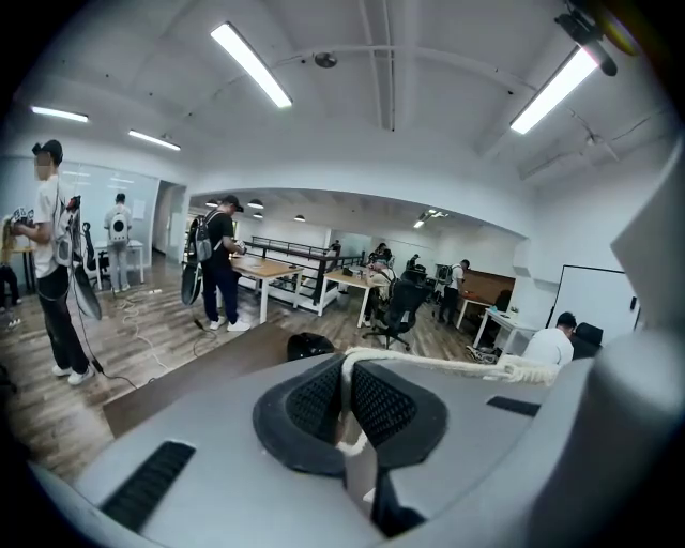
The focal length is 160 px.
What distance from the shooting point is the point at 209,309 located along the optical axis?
1.63m

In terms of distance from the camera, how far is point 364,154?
7.590 feet

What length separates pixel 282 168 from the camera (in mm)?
2662

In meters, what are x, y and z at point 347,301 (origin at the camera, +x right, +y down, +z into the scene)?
(0.075, 0.637, 3.595)

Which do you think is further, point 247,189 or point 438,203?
point 247,189

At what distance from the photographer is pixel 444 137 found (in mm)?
1948

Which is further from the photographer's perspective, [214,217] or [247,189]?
[247,189]

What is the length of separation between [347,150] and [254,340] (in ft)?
9.80

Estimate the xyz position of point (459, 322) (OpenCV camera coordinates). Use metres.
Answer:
(2.625, 1.129, 3.125)

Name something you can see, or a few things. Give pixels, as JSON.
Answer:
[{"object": "white cord", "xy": [431, 363]}]

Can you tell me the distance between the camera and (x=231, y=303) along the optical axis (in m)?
1.66

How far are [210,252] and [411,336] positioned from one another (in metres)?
3.08

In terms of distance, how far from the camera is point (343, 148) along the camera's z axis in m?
2.37

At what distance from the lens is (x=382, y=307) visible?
2171 mm

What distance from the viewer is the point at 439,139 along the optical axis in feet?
6.50

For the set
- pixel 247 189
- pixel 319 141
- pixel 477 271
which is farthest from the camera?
pixel 477 271

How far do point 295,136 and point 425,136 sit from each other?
234.6 centimetres

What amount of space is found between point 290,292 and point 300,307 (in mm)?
616
